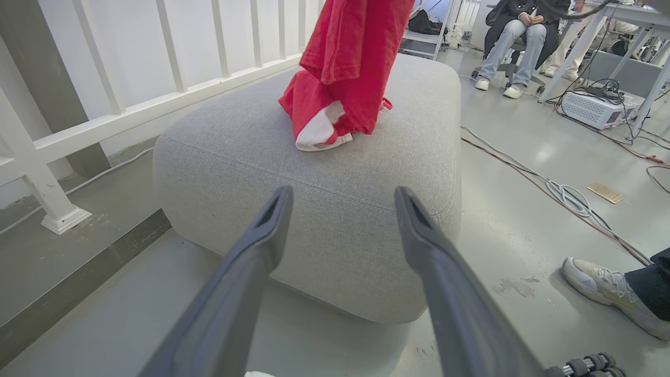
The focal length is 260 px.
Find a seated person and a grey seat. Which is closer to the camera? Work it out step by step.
Seated person: pixel (523, 26), depth ≈ 181.9 cm
Grey seat: pixel (314, 157), depth ≈ 37.3 cm
Compare the depths: 37.3 < 181.9
Answer: grey seat
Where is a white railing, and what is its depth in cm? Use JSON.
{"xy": [104, 120], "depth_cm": 56.1}
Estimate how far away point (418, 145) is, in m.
0.421
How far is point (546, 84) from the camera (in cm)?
215.4
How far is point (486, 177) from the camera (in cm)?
101.0
